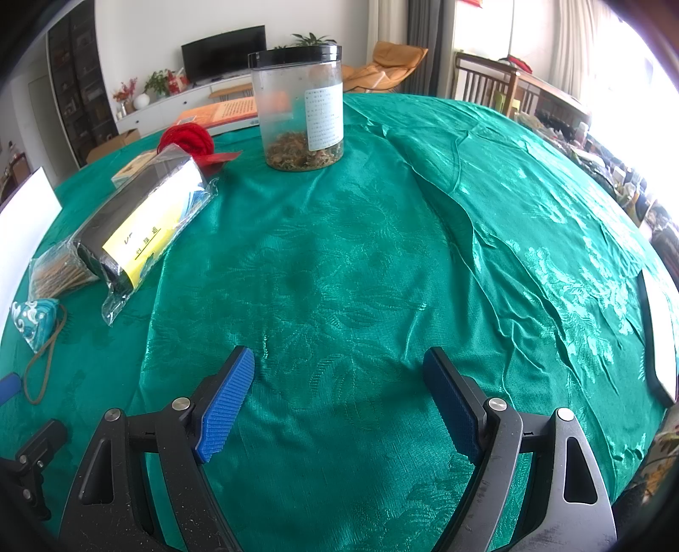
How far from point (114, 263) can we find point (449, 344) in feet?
0.62

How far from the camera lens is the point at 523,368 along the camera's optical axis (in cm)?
10.6

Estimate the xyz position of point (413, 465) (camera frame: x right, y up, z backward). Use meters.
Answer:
(0.031, -0.075, -0.084)

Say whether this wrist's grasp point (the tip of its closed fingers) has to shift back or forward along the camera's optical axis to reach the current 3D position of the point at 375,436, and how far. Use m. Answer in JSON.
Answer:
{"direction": "back", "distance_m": 0.036}

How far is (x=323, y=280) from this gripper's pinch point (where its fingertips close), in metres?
0.04

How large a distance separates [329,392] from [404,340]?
0.142 feet

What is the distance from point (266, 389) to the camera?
10.7cm

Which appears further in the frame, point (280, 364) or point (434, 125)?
point (434, 125)

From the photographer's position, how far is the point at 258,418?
9.9cm

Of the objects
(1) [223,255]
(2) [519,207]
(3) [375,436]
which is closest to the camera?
(3) [375,436]

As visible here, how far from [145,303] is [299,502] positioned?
0.14 metres

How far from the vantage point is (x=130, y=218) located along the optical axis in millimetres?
122

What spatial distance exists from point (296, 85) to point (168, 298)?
0.18 metres

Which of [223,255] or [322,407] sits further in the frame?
[223,255]

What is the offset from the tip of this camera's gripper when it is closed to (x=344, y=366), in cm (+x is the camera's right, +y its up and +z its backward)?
(0.2, -0.2, 1.5)

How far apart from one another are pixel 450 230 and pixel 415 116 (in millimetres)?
294

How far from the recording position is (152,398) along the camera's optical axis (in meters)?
0.10

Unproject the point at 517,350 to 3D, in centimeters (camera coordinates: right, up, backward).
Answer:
(9.6, -3.7, -11.1)

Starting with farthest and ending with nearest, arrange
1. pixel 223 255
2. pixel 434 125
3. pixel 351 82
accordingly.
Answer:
1. pixel 351 82
2. pixel 434 125
3. pixel 223 255

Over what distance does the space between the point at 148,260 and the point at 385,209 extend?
6.63 inches

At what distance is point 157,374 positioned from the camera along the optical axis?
0.11 meters

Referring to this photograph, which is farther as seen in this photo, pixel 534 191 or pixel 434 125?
pixel 434 125

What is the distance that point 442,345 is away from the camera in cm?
11.8

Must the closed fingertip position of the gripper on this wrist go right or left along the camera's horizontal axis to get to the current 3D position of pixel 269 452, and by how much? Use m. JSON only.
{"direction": "left", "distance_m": 0.029}

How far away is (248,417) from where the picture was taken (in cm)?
9.9

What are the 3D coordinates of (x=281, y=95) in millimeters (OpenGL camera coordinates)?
(-44, 149, -169)

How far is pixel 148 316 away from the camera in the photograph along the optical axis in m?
0.13
